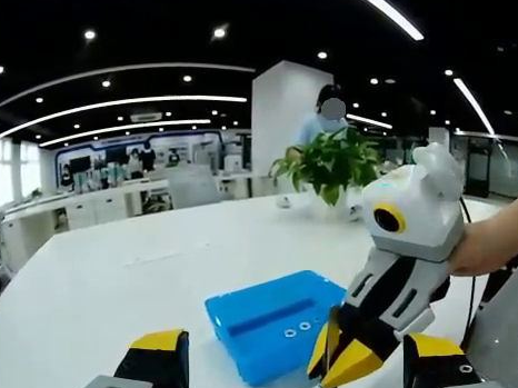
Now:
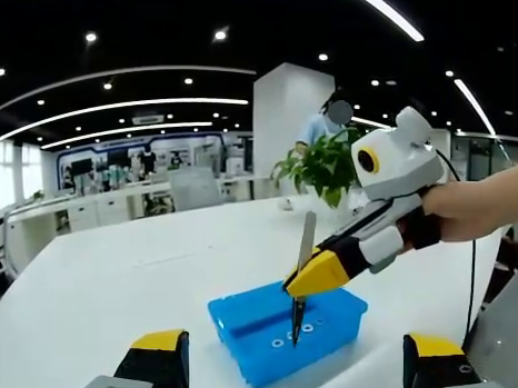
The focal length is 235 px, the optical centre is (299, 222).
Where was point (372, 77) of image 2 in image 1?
[372, 75]
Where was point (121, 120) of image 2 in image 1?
[120, 118]
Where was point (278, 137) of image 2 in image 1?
[276, 134]
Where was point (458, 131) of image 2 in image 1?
[457, 130]
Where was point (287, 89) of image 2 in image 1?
[285, 87]
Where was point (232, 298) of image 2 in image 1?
[230, 296]
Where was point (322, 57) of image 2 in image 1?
[322, 55]
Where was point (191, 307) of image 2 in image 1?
[189, 305]
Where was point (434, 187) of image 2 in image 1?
moved
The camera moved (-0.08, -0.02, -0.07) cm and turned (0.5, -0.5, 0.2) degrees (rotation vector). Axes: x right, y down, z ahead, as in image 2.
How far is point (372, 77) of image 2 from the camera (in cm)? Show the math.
In image 1: (372, 75)
Lens distortion: too large to triangulate
Depth ~ 349.3 cm
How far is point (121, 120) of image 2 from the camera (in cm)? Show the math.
In image 1: (120, 118)
Lens distortion: too large to triangulate
Depth ~ 393.5 cm
